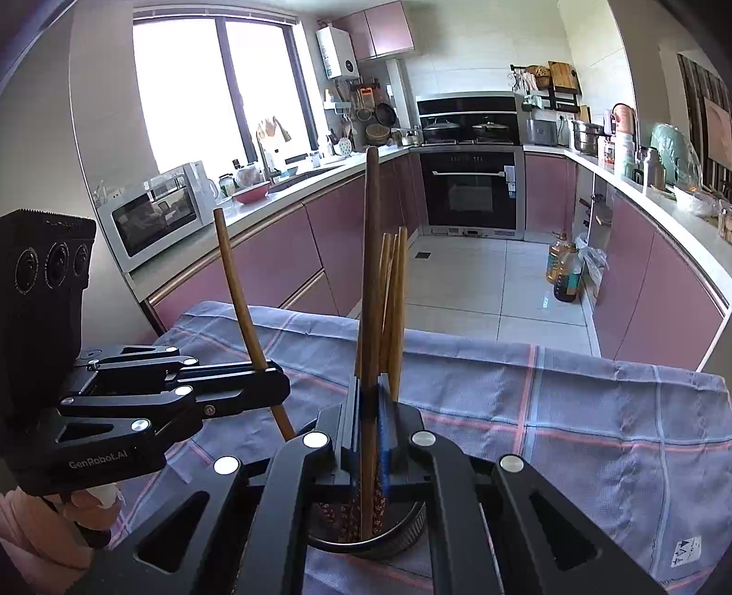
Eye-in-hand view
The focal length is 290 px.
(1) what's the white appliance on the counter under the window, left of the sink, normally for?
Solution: Heating or cooking food
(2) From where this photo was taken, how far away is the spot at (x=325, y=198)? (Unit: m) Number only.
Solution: 1.24
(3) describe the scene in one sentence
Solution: Two black grippers work over a table with a plaid cloth, one holding a thin wooden stick and the other at a dark holder of similar sticks, with a pink-cabinet kitchen behind.
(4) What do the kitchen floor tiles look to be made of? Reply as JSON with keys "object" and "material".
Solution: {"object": "floor tiles", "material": "glazed ceramic or porcelain"}
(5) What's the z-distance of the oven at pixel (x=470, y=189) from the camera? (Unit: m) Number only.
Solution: 2.05
